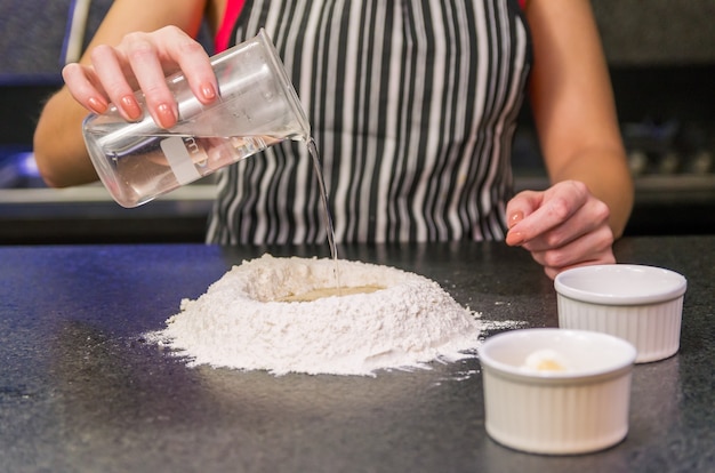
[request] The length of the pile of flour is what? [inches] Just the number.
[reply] 9.1
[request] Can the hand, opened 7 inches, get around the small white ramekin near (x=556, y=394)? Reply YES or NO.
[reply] YES
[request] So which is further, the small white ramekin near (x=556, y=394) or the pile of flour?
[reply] pile of flour
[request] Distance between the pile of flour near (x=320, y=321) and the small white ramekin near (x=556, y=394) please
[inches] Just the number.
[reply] 8.9
